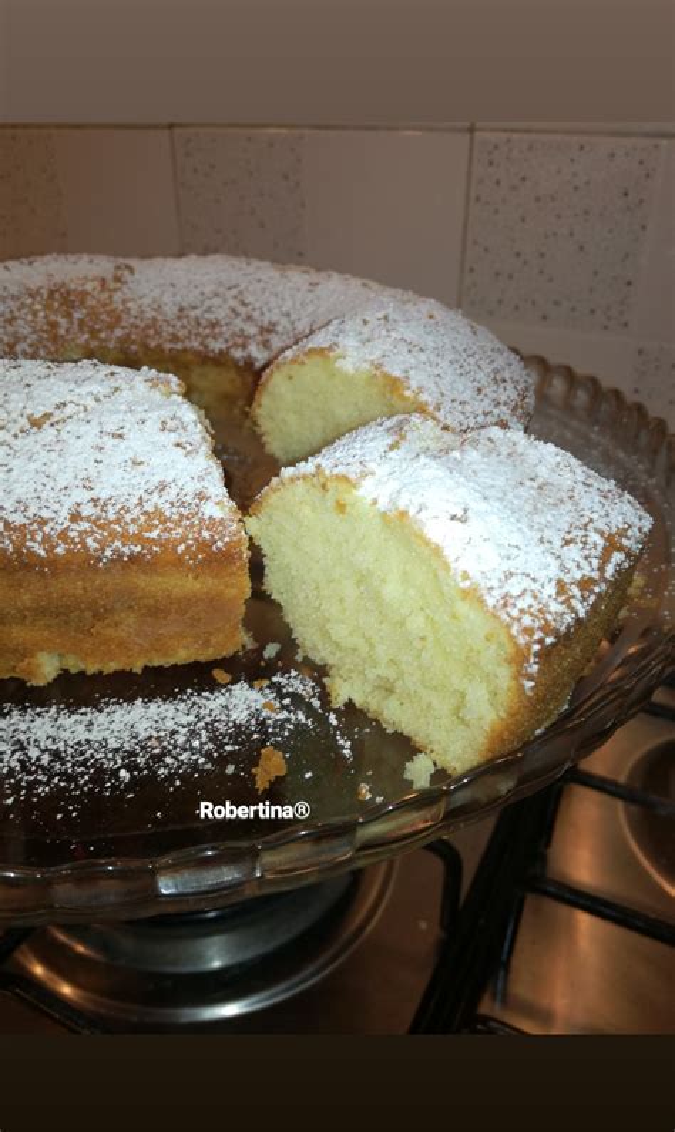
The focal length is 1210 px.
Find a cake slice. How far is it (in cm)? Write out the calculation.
Position in the image: (447, 577)
Opposite edges: (248, 523), (613, 620)
Span in pixels = √((613 - 248)² + (620 - 523)²) = 378 px
True span ≈ 9.0 cm
Distance = focal length × true span / span in pixels = 1210 × 9.0 / 378 = 28.8 cm
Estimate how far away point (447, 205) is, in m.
0.407
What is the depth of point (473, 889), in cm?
28.3
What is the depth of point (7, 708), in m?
0.302
